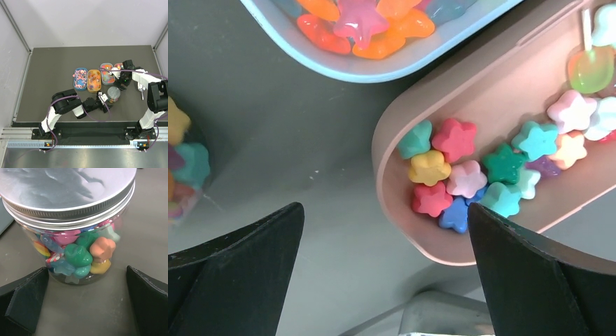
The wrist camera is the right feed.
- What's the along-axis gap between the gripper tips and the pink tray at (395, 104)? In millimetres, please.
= 29
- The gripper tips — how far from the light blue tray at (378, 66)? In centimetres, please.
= 7.5
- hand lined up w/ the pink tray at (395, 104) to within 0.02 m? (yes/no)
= no
